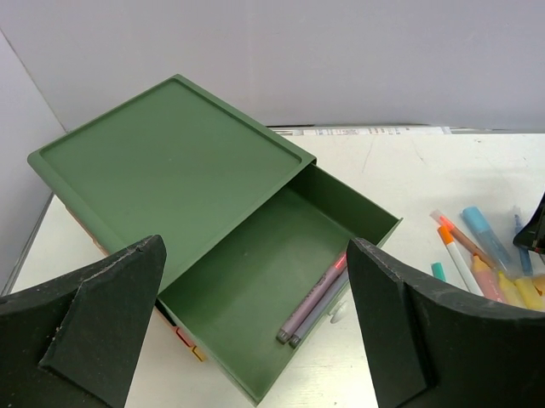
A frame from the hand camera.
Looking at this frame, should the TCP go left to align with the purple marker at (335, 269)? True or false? false
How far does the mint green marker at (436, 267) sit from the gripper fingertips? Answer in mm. approximately 416 millimeters
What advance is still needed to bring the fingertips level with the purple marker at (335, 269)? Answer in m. approximately 0.070 meters
